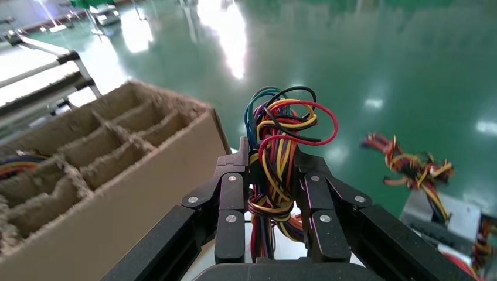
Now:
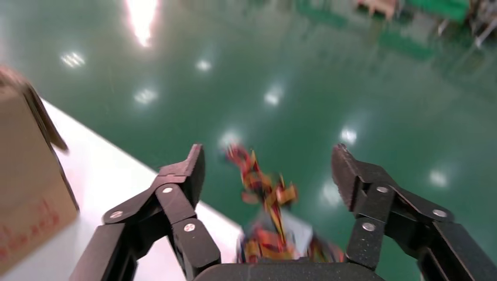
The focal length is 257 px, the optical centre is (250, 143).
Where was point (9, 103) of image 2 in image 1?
[207, 122]
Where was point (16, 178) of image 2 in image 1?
[208, 178]
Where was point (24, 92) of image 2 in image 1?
[213, 114]
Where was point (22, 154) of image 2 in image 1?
[212, 160]
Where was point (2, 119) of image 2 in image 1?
[204, 134]
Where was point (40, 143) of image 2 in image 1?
[221, 150]
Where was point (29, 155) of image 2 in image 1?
[215, 160]
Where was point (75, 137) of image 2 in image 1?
hidden
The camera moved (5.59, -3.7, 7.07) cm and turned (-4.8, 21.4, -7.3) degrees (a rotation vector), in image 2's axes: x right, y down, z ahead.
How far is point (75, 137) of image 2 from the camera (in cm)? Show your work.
Match in image 1: hidden, so can't triangulate
Depth ≈ 55.7 cm
